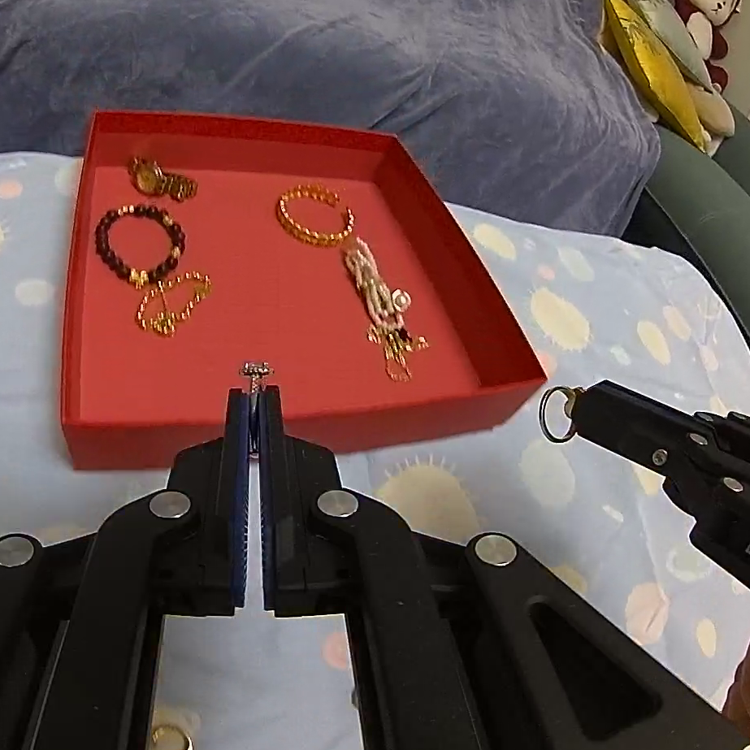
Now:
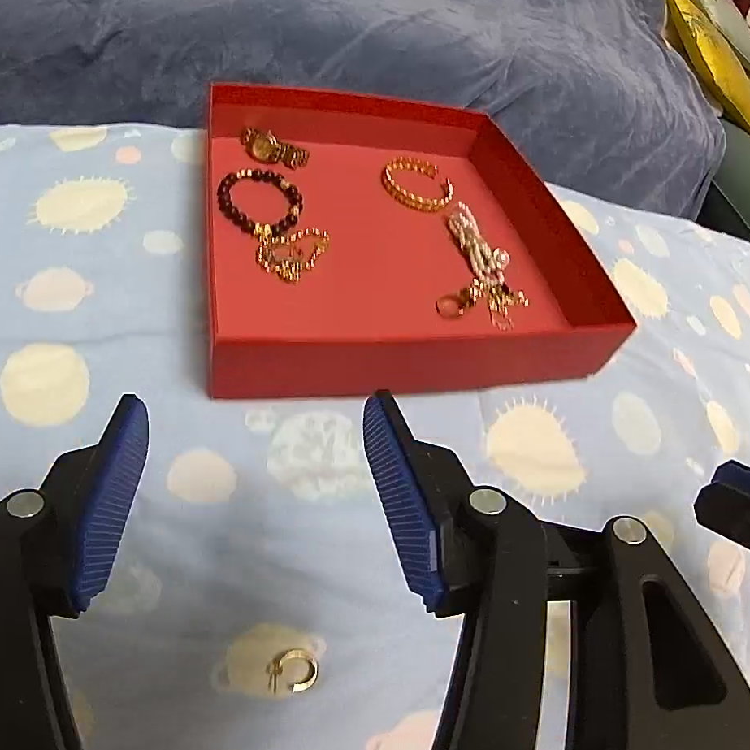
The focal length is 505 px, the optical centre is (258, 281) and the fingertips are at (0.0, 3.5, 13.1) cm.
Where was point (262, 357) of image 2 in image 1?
[121, 434]
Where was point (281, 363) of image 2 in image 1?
[137, 442]
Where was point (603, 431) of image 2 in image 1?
[509, 485]
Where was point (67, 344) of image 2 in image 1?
out of view
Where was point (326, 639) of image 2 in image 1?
[200, 714]
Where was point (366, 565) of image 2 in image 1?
[238, 644]
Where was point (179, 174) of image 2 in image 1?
[60, 210]
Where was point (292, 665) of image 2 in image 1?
[165, 739]
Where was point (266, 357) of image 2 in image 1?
[127, 434]
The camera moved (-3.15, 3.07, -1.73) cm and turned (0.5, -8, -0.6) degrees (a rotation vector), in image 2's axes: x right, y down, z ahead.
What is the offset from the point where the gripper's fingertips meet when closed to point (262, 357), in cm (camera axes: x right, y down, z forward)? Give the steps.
In image 1: (121, 434)
Lens distortion: too large to triangulate
Estimated depth ≈ 20.7 cm
Right of the camera = (x - centre x) · depth / focal length = (262 - 258) · 20.7 / 505 = 0.2 cm
Down from the camera = (y - centre y) · depth / focal length = (357 - 281) · 20.7 / 505 = 3.1 cm
Offset = (right, down, depth) - fingertips = (0.2, 3.1, 20.7) - (0.0, 3.5, 13.1) = (0.2, -0.4, 7.6) cm
Between the fingers? no
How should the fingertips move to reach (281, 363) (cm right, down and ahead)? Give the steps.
In image 1: (137, 442)
Lens distortion: too large to triangulate
Estimated depth ≈ 21.1 cm
Right of the camera = (x - centre x) · depth / focal length = (281 - 258) · 21.1 / 505 = 1.0 cm
Down from the camera = (y - centre y) · depth / focal length = (363 - 281) · 21.1 / 505 = 3.4 cm
Offset = (right, down, depth) - fingertips = (1.0, 3.4, 21.1) - (0.0, 3.5, 13.1) = (1.0, -0.1, 8.0) cm
Between the fingers? no
